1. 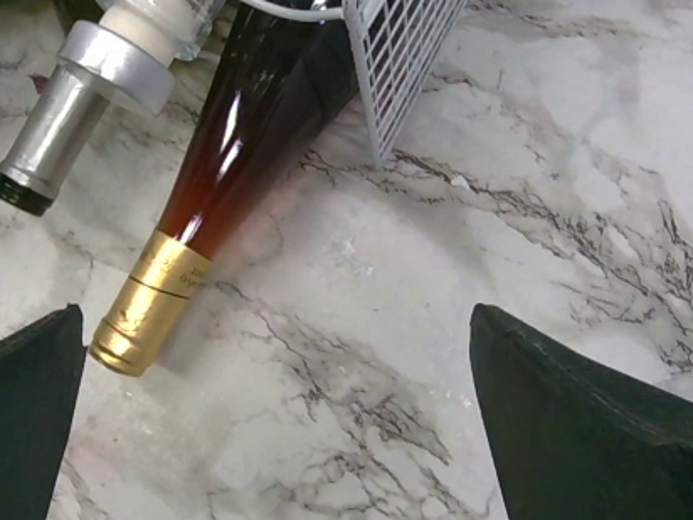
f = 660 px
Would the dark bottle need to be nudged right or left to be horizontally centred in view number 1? right
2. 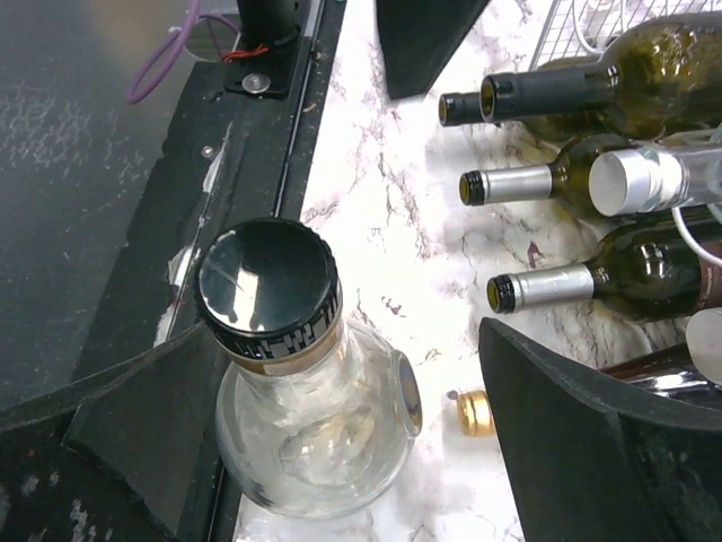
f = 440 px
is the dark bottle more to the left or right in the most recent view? right
